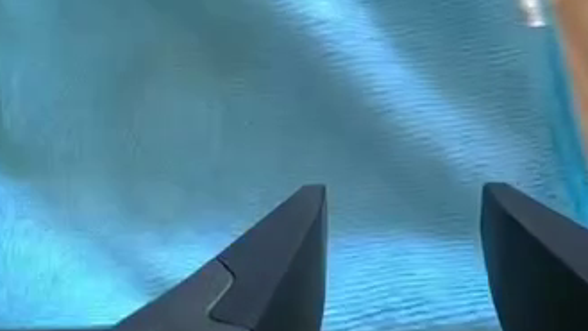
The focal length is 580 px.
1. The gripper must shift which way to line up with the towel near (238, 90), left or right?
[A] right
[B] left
[B] left
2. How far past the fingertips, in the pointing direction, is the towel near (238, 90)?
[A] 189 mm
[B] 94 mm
[B] 94 mm
